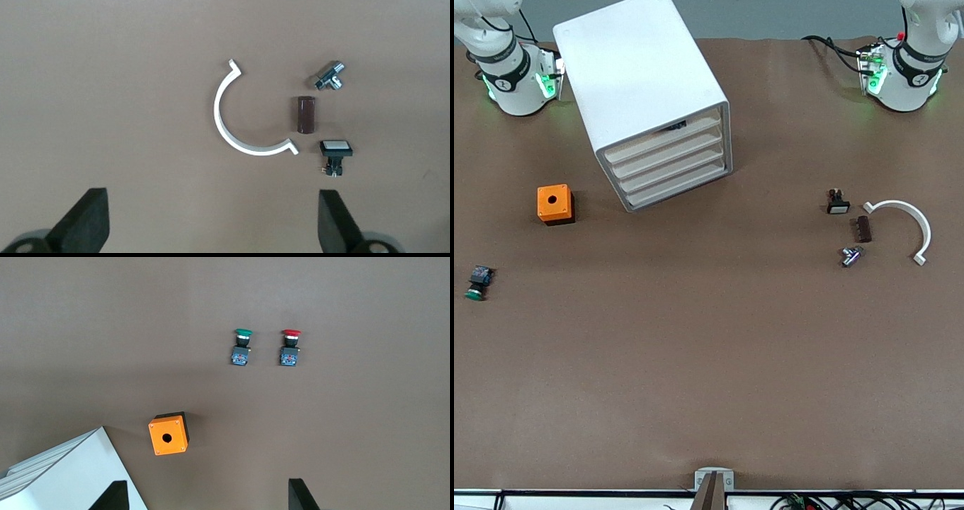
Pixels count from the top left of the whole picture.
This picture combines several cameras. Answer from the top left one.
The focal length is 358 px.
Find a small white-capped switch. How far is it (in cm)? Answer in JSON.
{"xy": [335, 152], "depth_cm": 61.0}
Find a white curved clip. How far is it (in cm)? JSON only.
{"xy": [223, 127], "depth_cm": 62.2}
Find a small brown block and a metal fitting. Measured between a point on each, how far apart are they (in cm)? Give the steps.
Small brown block: pixel (306, 113), depth ≈ 60.8 cm
Metal fitting: pixel (329, 75), depth ≈ 60.0 cm
Gap in the image plane ≈ 7.5 cm
Depth gap = 60.8 − 60.0 = 0.8 cm
Straight-line distance = √(gap in the image plane² + depth gap²) = √(7.5² + 0.8²) = 7.5 cm
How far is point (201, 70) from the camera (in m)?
0.623
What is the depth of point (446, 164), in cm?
64.2
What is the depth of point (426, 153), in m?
0.640
